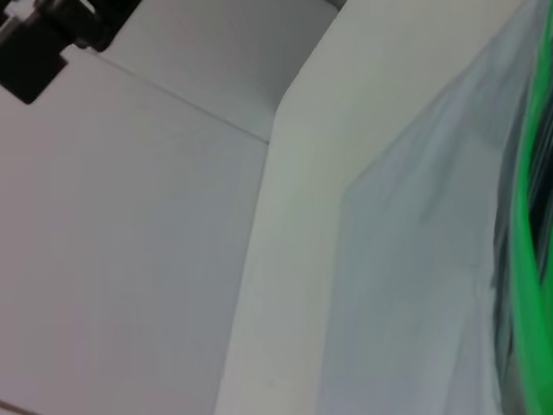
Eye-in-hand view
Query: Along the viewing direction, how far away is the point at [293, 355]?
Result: roughly 45.5 cm
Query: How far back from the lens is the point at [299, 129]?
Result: roughly 71.2 cm
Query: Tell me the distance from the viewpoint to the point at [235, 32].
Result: roughly 89.9 cm
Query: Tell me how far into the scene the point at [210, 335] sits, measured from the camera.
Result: roughly 58.6 cm
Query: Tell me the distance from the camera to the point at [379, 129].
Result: roughly 49.9 cm
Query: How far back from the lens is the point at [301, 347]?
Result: roughly 44.9 cm
